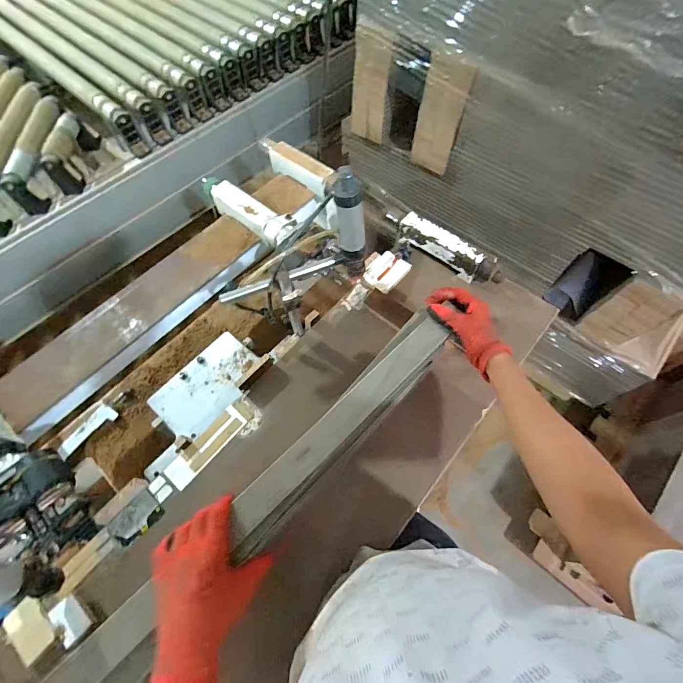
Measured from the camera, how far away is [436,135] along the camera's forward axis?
3.634 feet

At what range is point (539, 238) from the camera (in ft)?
3.794

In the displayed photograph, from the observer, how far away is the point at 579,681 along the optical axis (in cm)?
19.6

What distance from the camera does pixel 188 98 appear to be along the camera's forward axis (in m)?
1.170

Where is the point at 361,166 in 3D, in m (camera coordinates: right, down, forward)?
(0.074, -0.641, 1.348)

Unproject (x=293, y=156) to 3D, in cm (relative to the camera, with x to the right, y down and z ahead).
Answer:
(-13.3, -51.2, 101.3)

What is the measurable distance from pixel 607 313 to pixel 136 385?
4.547ft

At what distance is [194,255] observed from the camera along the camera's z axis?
3.041 feet

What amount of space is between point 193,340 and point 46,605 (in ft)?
2.163

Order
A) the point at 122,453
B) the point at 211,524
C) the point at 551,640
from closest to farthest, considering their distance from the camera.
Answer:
the point at 551,640
the point at 211,524
the point at 122,453

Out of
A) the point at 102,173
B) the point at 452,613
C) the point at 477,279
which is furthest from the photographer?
the point at 102,173

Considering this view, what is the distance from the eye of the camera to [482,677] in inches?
8.94

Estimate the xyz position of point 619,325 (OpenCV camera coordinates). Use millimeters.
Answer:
(826, -49, 1092)

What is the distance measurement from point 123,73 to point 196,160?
316 mm

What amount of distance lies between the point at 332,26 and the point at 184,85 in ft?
2.299

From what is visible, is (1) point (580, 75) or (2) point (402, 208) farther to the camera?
(2) point (402, 208)

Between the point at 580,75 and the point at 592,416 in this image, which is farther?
the point at 592,416

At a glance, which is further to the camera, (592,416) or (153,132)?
(592,416)

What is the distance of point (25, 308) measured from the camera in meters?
1.126

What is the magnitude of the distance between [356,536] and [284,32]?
5.290 ft

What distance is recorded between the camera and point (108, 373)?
0.837 m

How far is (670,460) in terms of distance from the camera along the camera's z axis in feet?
3.861

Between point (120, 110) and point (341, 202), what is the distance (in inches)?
35.89
